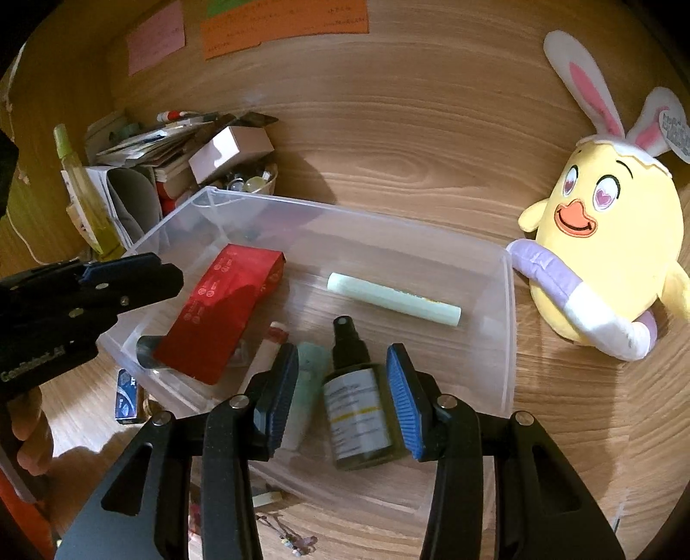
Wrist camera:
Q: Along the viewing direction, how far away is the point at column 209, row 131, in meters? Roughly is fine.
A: 0.22 meters
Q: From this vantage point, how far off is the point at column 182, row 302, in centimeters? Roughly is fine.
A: 21 centimeters
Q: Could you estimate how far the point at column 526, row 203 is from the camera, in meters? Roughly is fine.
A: 0.23 meters
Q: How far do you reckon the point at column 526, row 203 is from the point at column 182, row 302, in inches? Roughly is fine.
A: 15 inches
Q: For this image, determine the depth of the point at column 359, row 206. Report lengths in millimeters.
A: 315 millimeters
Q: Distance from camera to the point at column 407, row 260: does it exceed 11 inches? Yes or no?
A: No
